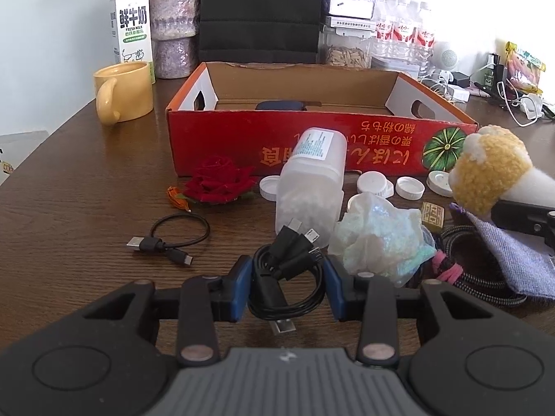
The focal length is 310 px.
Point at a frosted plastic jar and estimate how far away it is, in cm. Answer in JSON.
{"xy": [311, 179], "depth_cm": 19.7}
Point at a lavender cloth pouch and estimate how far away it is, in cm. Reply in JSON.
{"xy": [517, 261], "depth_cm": 18.6}
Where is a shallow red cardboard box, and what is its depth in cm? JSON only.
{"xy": [235, 136], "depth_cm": 27.4}
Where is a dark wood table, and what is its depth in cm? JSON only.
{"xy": [63, 200], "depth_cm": 25.4}
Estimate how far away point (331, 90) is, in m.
0.48
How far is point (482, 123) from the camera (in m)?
0.53
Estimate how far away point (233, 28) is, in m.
0.58
